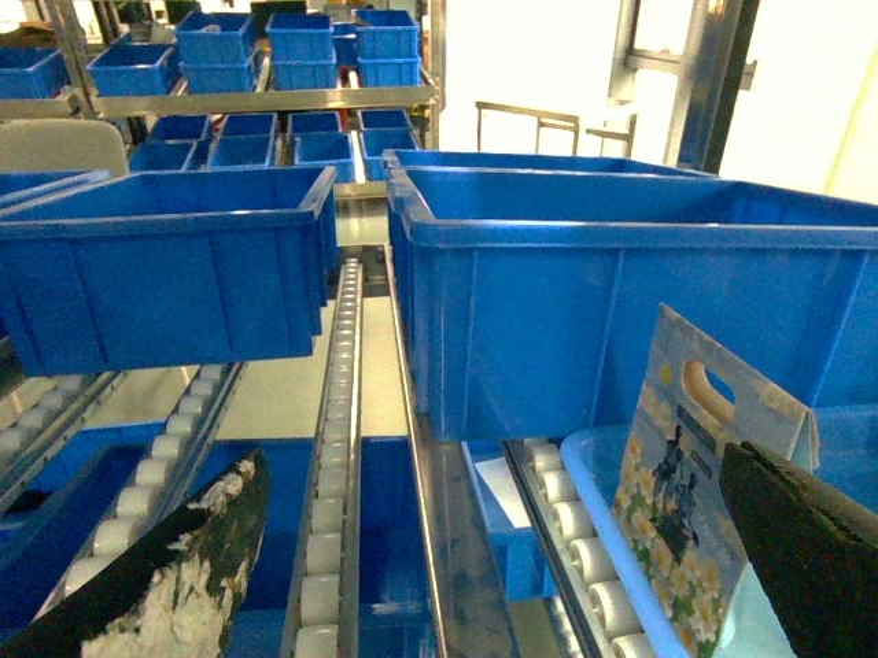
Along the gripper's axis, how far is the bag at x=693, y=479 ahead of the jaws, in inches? 5.2
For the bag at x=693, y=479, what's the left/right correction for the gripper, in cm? right by 11.2
